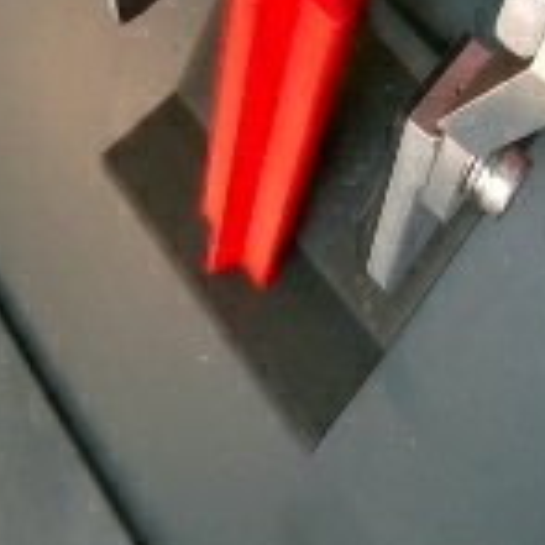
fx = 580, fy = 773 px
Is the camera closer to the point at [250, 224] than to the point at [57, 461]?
Yes.

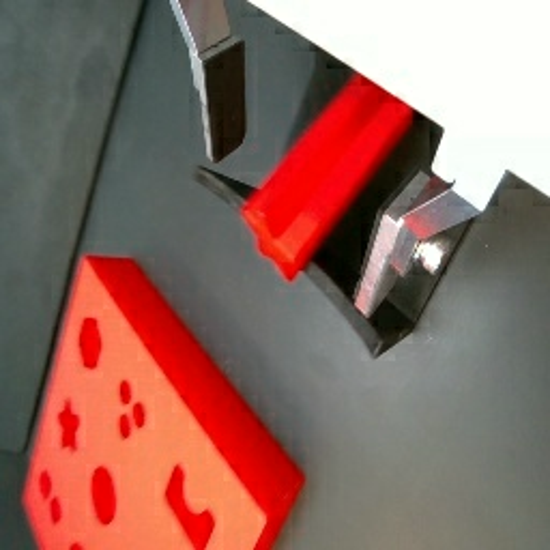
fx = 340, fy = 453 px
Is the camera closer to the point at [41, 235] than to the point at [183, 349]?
No.

